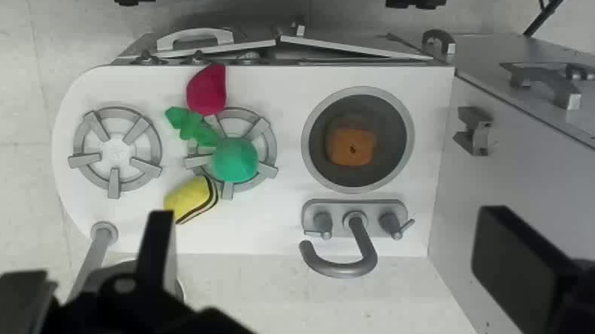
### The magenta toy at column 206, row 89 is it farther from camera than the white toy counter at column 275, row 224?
Nope.

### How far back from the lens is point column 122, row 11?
46.5 inches.

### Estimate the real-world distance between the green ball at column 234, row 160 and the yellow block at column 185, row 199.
4.7 inches.

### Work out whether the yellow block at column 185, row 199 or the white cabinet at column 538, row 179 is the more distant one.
The yellow block.

